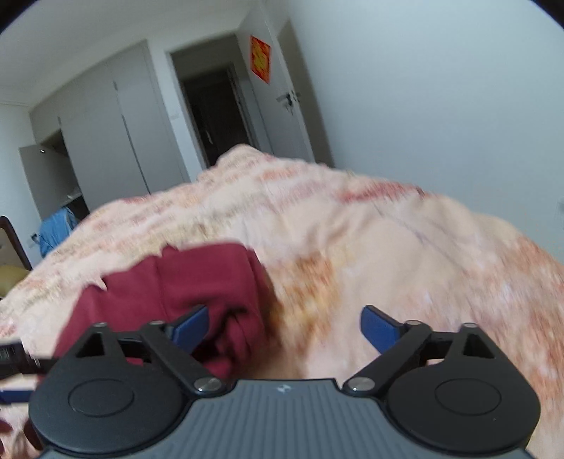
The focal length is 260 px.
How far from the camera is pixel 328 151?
2480mm

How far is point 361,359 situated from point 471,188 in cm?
140.0

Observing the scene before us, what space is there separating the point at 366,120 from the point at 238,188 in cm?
149.5

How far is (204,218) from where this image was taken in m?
0.570

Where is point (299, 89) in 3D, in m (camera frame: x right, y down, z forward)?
(0.139, -1.648, 2.406)

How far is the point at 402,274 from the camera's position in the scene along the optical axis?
208mm

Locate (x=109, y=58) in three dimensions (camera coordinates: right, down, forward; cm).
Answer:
(-201.2, -214.1, 187.7)

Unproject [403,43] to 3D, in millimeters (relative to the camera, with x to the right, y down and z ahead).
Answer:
(654, -1131, 1018)

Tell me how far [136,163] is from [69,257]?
75.42 inches

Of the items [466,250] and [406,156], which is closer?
[466,250]

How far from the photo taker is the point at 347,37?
1.383m

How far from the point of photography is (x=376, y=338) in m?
0.111

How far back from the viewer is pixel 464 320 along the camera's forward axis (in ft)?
0.476

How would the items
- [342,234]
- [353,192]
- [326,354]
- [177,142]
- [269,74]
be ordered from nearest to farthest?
[326,354] → [342,234] → [353,192] → [269,74] → [177,142]

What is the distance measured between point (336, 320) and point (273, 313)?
5.7cm

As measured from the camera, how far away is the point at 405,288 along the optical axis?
0.639ft

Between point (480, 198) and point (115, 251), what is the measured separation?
160.0 cm

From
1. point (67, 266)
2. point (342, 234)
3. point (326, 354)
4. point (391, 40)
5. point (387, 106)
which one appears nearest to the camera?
point (326, 354)

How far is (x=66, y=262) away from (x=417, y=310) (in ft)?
3.846

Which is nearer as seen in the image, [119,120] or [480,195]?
[480,195]

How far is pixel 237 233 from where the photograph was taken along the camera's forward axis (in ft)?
1.391

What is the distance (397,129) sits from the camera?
1479mm

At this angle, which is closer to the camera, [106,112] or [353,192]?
[353,192]
